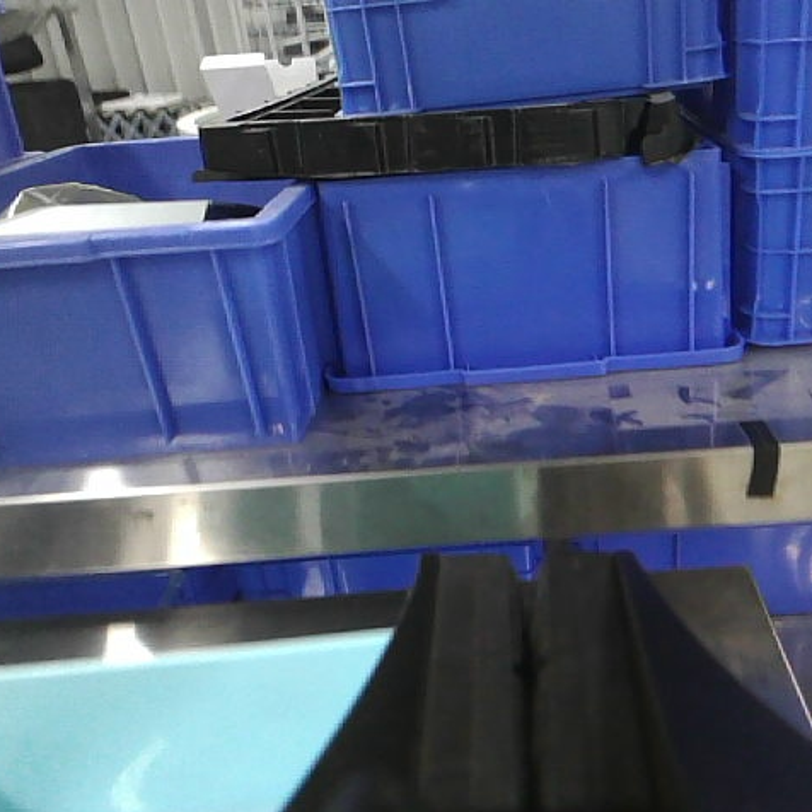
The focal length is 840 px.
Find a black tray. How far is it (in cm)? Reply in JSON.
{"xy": [440, 135], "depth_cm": 63.7}
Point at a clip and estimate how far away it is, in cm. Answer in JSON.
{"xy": [662, 132], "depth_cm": 64.3}
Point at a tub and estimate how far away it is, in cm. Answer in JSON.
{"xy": [150, 742], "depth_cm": 42.2}
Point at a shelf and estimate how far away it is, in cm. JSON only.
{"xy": [406, 502], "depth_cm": 55.7}
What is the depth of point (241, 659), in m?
0.40
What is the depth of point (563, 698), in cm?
8.8
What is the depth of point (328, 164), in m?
0.64
